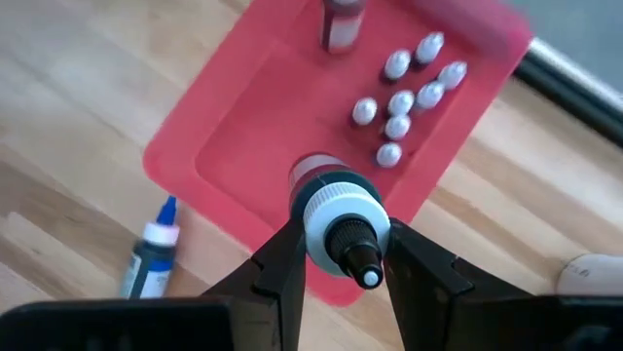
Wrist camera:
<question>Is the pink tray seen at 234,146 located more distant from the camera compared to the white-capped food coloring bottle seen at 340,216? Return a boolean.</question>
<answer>True</answer>
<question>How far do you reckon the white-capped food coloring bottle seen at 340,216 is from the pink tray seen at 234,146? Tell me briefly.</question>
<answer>roughly 21.8 centimeters</answer>
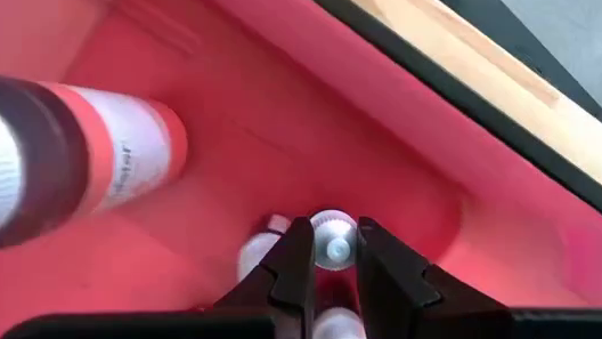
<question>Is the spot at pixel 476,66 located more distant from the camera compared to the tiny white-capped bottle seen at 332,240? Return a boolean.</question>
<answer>True</answer>
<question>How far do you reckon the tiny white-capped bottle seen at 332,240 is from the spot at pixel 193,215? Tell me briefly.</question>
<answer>roughly 7.1 centimeters</answer>
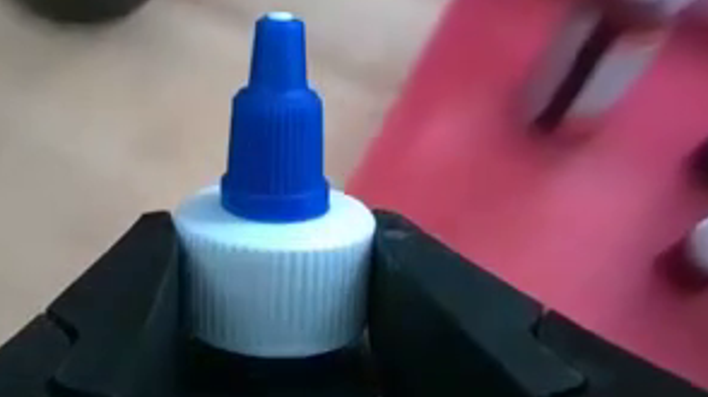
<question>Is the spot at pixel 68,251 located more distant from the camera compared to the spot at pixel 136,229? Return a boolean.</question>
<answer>True</answer>
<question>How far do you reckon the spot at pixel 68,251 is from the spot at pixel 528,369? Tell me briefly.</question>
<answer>roughly 24.5 centimeters</answer>
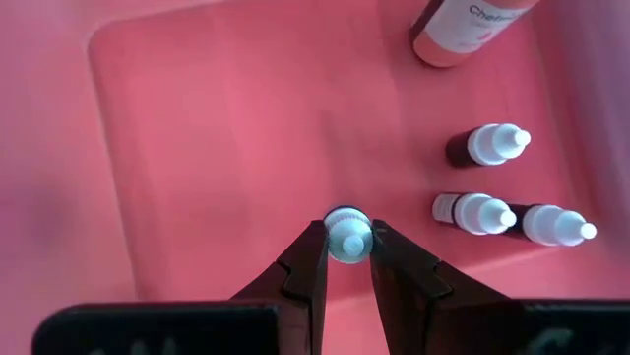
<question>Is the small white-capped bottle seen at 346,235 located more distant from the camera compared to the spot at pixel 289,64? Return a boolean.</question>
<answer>False</answer>
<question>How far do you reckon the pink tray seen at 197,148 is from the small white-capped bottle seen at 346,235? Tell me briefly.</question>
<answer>roughly 10.3 centimeters</answer>
